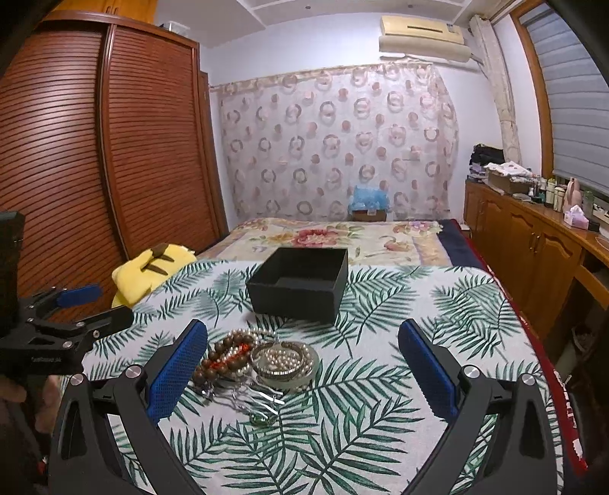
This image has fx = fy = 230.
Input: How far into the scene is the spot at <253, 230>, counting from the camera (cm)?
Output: About 149.1 centimetres from the camera.
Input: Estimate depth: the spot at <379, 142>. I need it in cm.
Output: Looks like 188.6 centimetres.
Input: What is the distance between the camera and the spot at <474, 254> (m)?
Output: I'd say 0.951 metres.
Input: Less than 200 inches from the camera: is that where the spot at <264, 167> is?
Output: Yes.
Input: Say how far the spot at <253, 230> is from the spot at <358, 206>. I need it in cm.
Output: Around 105.0 centimetres.
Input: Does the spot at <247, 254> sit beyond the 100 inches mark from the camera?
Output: No.
